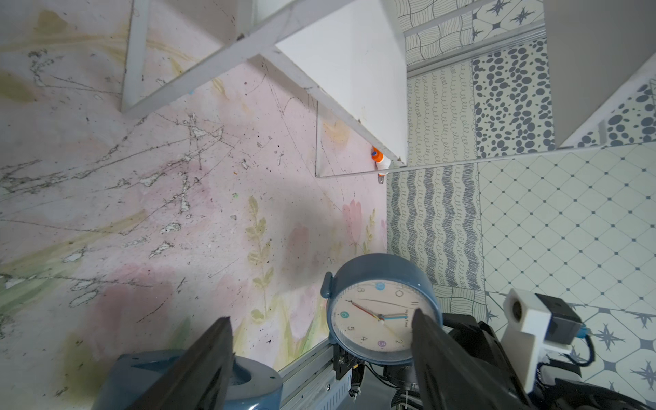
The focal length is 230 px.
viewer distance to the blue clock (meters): 0.24
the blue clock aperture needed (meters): 0.12
